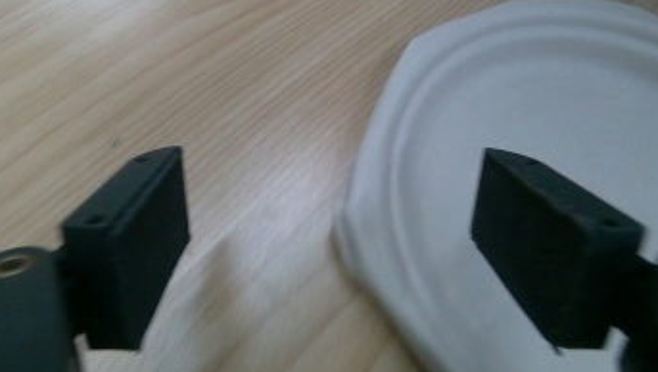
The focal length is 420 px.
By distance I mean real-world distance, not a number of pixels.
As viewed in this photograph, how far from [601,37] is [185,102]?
0.544 feet

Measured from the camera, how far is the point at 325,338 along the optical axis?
122 mm

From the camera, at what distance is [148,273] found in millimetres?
79

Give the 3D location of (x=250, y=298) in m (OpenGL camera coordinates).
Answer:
(-0.024, -0.034, -0.125)

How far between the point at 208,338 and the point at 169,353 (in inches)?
0.45

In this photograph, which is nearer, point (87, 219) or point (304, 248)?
point (87, 219)

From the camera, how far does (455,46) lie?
0.164 metres

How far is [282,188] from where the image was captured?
139 millimetres

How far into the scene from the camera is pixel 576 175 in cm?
14.8

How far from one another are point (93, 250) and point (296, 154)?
85 mm

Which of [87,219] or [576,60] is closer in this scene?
[87,219]

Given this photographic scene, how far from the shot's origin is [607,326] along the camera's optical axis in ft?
0.253

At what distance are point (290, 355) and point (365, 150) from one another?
0.231ft

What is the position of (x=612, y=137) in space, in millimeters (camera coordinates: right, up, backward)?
(103, 18, -156)

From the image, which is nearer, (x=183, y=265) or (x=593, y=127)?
(x=183, y=265)

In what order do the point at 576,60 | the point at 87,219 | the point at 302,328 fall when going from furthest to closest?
the point at 576,60 > the point at 302,328 > the point at 87,219

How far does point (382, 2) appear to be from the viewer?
0.175 m

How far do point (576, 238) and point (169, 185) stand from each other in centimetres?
7.9

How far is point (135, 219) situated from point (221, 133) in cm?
7.7

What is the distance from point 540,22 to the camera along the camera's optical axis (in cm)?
17.2

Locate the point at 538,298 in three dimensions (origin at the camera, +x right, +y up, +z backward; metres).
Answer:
(0.041, -0.022, -0.084)

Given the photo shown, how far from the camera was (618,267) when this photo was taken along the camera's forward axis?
7.3 cm

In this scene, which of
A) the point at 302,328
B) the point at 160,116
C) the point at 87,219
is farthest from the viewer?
the point at 160,116
